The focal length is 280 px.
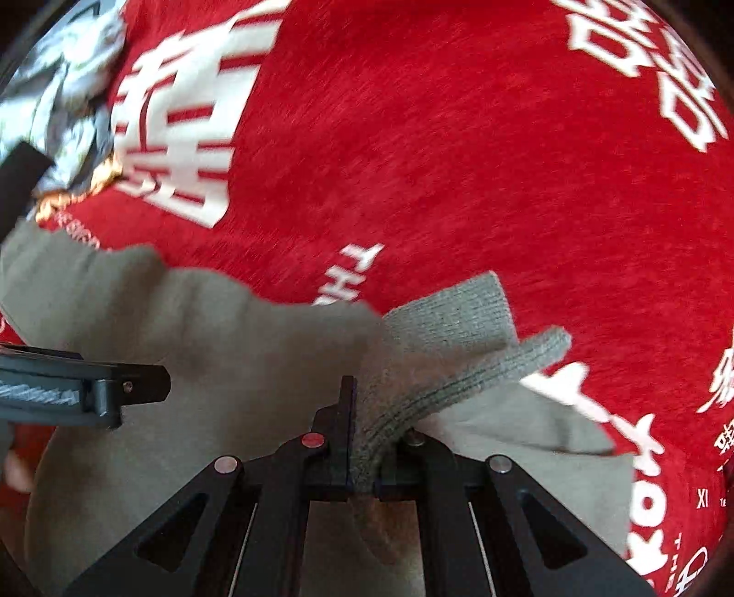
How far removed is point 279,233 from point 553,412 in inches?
12.85

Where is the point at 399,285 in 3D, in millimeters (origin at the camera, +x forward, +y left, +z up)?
(253, -34, 26)

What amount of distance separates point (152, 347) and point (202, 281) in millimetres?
77

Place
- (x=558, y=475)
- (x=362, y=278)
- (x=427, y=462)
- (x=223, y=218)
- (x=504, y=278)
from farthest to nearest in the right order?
1. (x=223, y=218)
2. (x=362, y=278)
3. (x=504, y=278)
4. (x=558, y=475)
5. (x=427, y=462)

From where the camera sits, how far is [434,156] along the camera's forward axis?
197 mm

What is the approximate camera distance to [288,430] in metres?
0.16

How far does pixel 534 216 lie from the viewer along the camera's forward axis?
0.597ft

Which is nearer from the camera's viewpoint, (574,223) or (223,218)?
(574,223)

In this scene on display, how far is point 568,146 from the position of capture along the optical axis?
0.491 feet

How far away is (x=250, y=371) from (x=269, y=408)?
32mm

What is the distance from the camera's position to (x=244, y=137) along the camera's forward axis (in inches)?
9.34

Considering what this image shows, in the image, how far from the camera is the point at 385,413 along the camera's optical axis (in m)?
0.08

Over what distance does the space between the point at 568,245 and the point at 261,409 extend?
26.0cm

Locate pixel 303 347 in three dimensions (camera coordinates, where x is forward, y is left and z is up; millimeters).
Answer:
(212, 45, -25)

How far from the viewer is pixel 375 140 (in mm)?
210

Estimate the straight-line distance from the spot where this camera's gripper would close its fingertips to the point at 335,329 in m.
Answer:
0.11

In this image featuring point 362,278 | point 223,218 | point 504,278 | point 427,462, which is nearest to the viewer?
point 427,462

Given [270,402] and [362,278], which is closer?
[270,402]

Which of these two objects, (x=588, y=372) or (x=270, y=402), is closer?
(x=270, y=402)

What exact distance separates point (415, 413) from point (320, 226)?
0.758 feet

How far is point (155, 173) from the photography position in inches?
11.76

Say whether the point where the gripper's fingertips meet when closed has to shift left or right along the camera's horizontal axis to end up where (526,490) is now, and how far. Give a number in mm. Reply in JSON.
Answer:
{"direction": "right", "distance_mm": 42}

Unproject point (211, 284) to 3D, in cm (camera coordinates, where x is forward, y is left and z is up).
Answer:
(22.5, 13.4, 2.6)

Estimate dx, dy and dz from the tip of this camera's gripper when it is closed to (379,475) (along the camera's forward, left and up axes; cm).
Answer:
(-5.7, -0.4, -1.0)

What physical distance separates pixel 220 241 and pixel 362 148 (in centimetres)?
18.7

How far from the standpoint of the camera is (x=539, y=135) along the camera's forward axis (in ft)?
0.52

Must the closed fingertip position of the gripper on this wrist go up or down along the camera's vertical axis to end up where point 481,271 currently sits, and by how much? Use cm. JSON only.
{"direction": "up", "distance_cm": 7.2}
